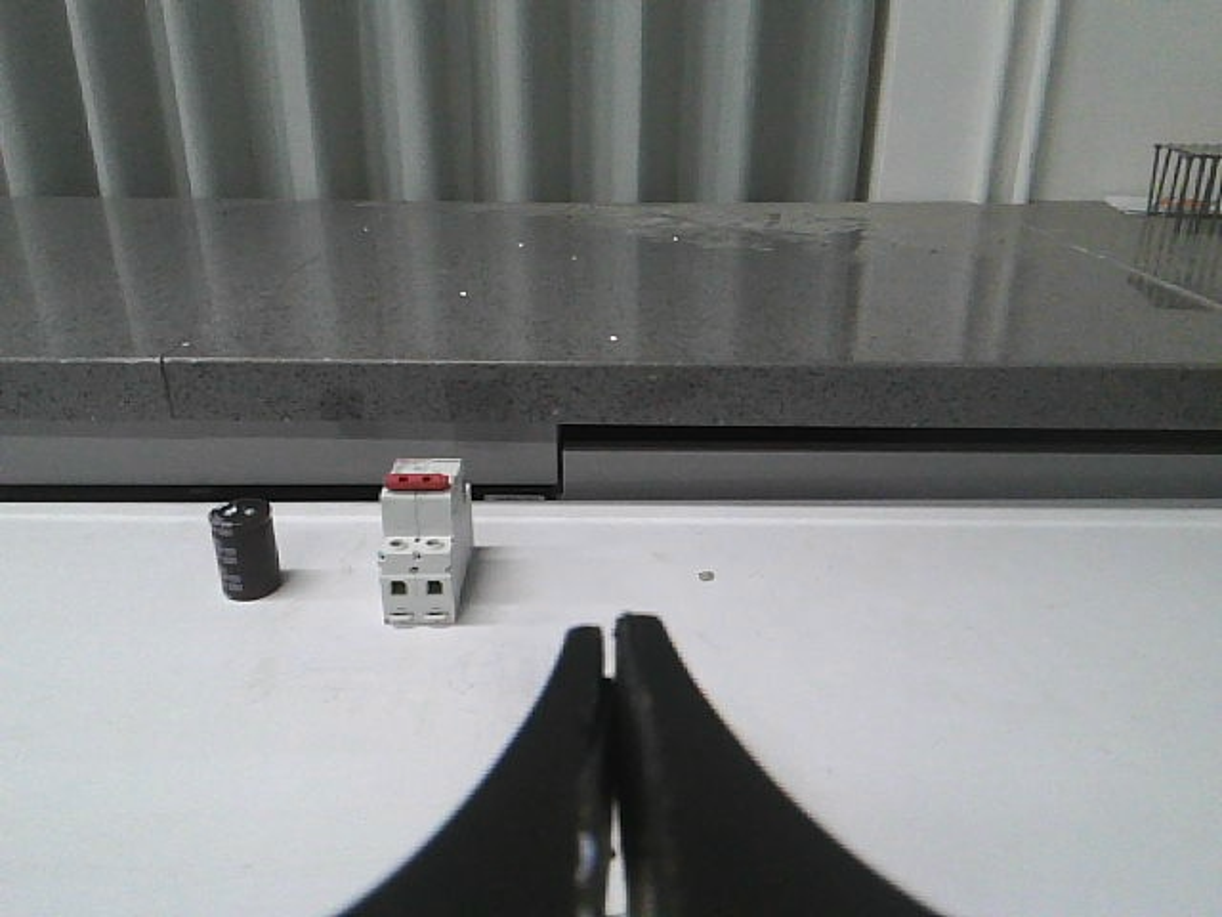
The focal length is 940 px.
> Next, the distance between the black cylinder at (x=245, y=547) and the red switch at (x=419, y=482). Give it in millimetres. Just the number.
99
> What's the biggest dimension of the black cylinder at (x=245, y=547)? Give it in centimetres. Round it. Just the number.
5
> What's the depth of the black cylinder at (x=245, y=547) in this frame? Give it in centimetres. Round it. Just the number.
48
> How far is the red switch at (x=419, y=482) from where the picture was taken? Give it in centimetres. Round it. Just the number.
46
